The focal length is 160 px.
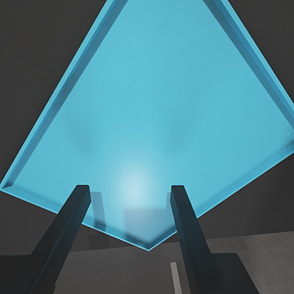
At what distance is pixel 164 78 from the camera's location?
4.88 inches

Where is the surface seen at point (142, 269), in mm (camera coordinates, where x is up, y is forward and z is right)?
(-1344, 1747, -43)

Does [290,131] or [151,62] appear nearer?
[151,62]

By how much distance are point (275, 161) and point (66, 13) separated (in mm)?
219

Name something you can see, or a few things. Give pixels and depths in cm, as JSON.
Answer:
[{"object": "tray", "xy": [156, 119], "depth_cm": 14.0}]

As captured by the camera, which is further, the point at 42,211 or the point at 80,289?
the point at 80,289

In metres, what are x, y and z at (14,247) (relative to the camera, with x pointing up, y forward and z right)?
(-0.142, 0.225, -0.186)

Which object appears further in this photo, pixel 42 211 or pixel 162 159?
pixel 42 211

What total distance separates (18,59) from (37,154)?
0.257 feet

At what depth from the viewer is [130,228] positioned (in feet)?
0.70

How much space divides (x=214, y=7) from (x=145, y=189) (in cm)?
16.5

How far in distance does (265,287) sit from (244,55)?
1318 millimetres

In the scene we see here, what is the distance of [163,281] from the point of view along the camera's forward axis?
1.91 metres

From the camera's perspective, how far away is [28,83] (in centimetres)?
12.2

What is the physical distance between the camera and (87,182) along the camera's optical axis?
0.17 meters

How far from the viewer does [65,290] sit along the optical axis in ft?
6.14

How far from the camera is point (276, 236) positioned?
1146 millimetres

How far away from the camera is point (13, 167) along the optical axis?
0.15 m
